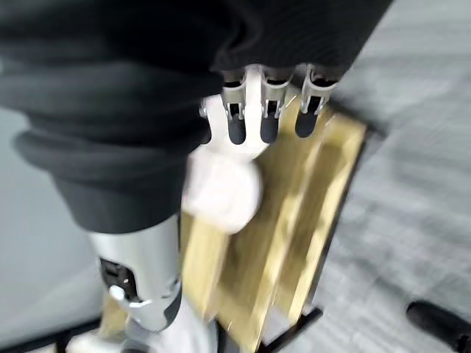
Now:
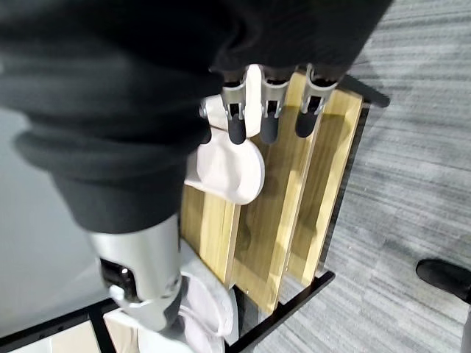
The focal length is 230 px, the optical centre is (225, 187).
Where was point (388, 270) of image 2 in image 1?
[378, 311]
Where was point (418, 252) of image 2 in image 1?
[408, 294]
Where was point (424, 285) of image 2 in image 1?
[413, 330]
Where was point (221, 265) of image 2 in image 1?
[203, 296]
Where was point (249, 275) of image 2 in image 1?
[232, 308]
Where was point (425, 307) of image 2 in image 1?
out of view
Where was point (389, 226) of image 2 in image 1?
[380, 264]
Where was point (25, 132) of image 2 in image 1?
on the gripper
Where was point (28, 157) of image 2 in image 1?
on the gripper
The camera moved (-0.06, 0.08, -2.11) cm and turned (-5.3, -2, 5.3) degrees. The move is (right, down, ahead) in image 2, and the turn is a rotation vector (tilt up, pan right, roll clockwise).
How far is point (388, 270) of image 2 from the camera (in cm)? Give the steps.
Match in image 1: (378, 311)
Lens distortion: small
With the camera's turn undone = (378, 311) rotated by (5.3, 2, -5.3) degrees = (393, 273)
Disparity in x = 393 - 388 = 5 px, too small to triangulate
Depth ≈ 61.3 cm
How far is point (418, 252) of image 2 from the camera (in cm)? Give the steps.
Match in image 1: (408, 294)
Lens distortion: small
With the camera's turn undone = (408, 294) rotated by (5.3, 2, -5.3) degrees = (423, 255)
Disparity in x = 423 - 418 = 5 px, too small to triangulate
Depth ≈ 56.3 cm
